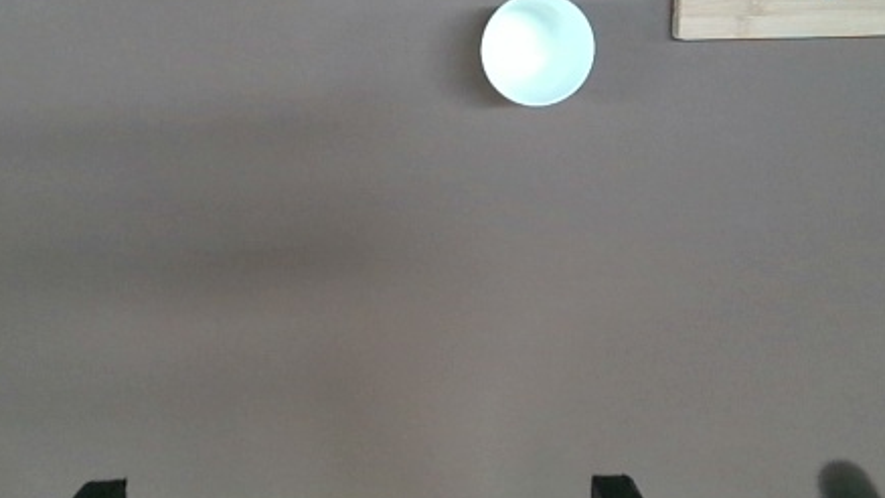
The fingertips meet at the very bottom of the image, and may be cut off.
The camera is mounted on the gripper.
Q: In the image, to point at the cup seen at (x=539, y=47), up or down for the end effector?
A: up
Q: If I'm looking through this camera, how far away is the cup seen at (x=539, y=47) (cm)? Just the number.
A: 56.3
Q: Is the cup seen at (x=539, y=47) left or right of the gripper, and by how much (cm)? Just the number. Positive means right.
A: +10.7
